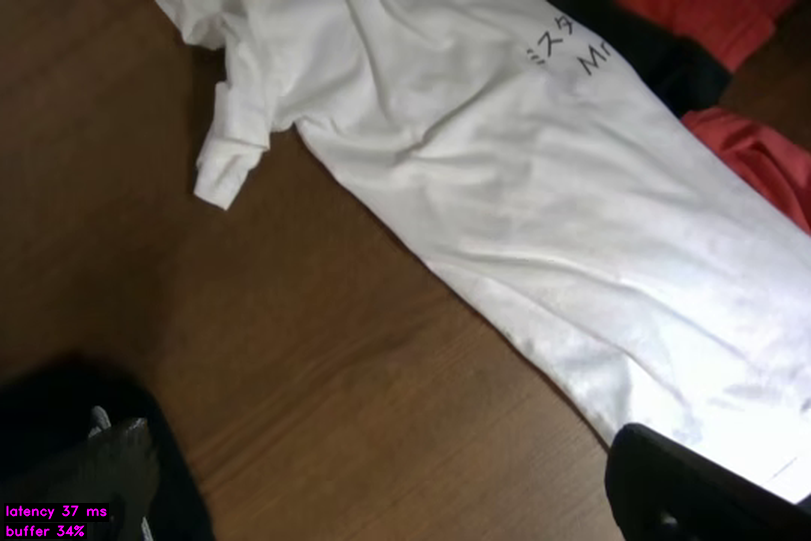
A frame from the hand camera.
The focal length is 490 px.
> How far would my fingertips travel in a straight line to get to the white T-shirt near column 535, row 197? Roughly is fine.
Something like 0.24 m.
